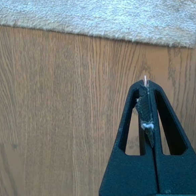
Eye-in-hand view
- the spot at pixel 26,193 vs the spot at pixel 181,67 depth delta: 21 centimeters
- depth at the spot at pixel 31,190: 62 centimeters
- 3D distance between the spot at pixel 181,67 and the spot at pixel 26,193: 53 centimeters
